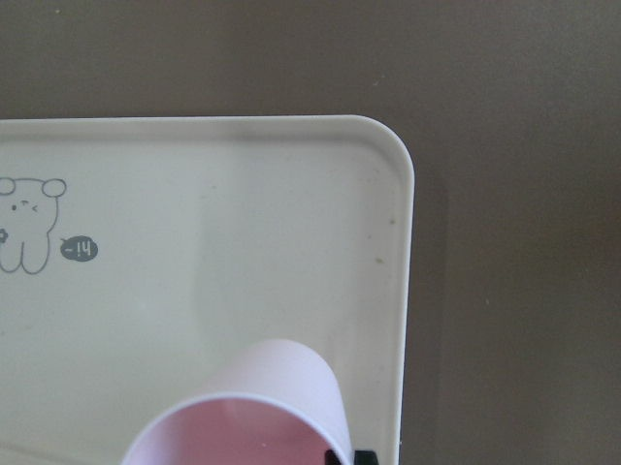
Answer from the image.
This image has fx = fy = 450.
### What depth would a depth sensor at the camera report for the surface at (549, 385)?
About 0.211 m

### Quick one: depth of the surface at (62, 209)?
About 0.287 m

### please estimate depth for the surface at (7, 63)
About 0.309 m

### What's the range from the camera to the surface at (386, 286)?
About 0.232 m

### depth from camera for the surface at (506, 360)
About 0.216 m

